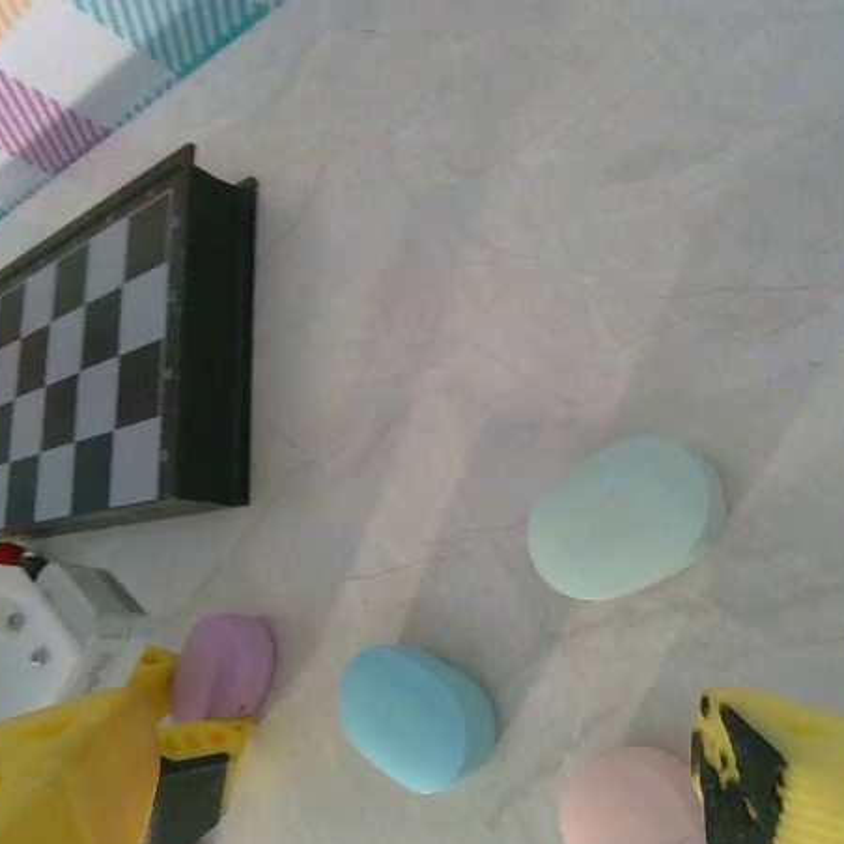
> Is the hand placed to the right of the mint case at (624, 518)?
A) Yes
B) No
B
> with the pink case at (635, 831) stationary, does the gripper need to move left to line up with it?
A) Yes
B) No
B
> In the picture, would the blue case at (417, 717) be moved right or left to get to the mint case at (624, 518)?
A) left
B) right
B
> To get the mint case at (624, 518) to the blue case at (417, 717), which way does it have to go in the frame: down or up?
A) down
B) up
A
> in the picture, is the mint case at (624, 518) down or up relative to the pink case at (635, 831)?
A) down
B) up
B
